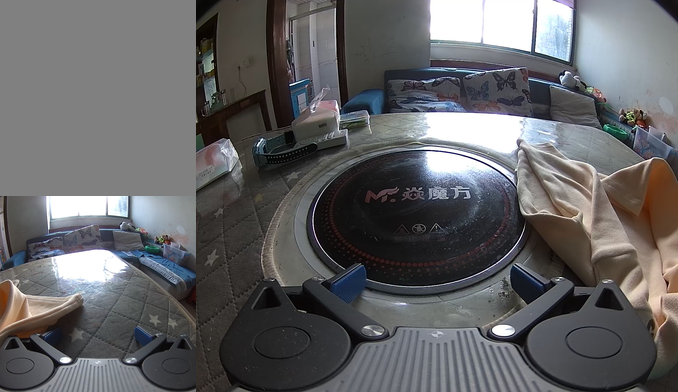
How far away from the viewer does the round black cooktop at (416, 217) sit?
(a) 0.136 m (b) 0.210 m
(b)
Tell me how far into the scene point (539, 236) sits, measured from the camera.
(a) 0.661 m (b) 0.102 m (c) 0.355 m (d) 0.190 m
(d)
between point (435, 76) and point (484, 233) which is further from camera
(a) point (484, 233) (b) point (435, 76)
(b)
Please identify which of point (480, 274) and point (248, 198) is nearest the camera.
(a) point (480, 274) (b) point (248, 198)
(a)
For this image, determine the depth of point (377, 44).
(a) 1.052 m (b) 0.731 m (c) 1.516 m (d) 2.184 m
(c)
